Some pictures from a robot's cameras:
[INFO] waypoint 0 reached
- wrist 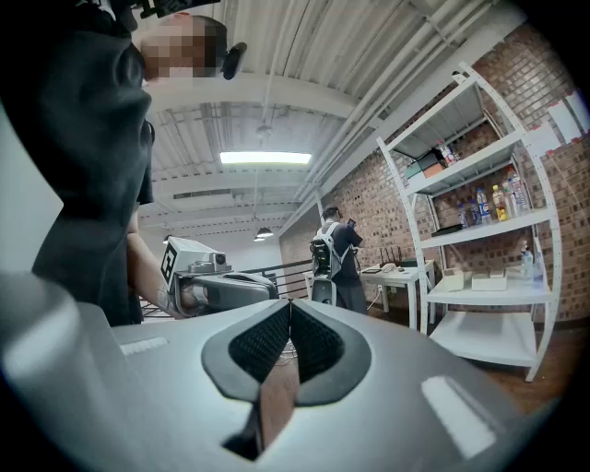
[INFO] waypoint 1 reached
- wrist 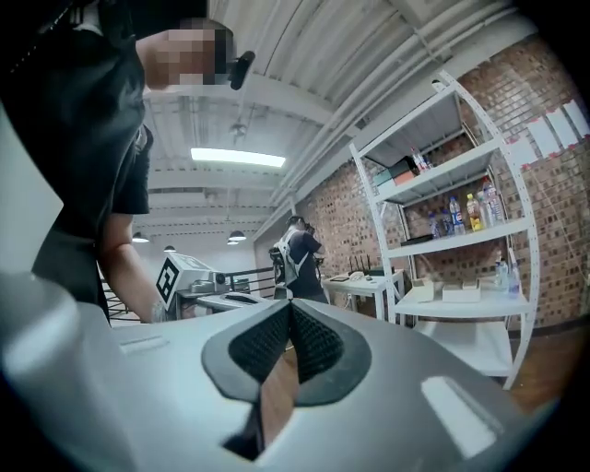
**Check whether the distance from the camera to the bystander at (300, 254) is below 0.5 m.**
No

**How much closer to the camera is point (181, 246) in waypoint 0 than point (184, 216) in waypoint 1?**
3.12 m

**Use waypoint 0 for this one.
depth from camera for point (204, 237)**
Around 4.50 m

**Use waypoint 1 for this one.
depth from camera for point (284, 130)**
Around 1.89 m

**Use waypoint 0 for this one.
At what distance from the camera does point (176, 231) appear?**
Around 4.17 m

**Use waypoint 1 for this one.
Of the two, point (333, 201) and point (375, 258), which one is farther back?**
Point (333, 201)

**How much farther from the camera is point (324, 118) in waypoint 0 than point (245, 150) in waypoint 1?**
0.34 m

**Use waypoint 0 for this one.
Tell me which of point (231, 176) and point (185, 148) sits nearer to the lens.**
Point (185, 148)

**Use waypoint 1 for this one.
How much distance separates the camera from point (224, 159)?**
Around 1.44 m

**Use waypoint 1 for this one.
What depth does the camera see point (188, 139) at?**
Around 1.62 m

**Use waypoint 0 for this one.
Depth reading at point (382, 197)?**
Around 1.74 m

